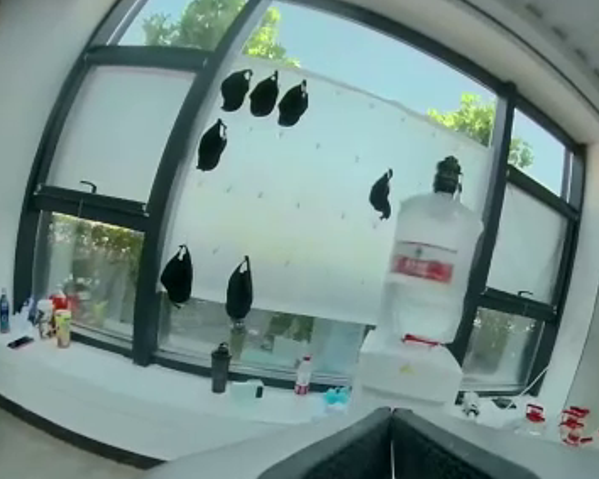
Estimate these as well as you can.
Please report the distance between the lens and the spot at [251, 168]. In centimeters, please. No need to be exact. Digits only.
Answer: 131
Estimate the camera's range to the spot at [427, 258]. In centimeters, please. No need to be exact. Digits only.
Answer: 64
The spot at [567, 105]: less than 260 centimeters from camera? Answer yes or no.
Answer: Yes
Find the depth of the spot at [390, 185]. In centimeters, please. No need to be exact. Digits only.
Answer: 131
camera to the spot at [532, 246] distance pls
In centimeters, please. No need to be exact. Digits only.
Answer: 127
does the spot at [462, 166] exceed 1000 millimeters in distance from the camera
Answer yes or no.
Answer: Yes
